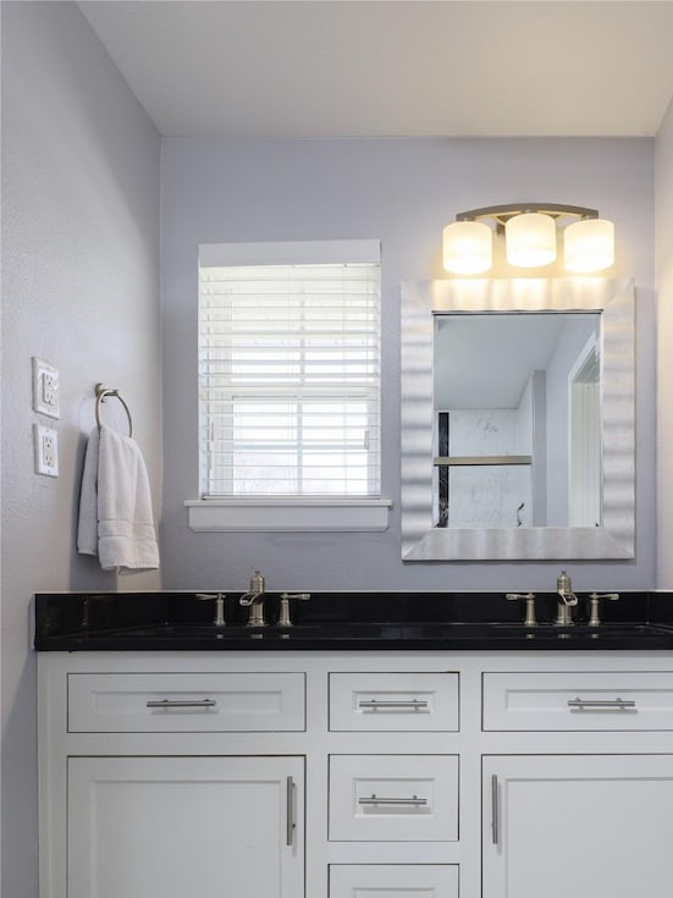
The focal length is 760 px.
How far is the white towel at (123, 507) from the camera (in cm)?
185.9
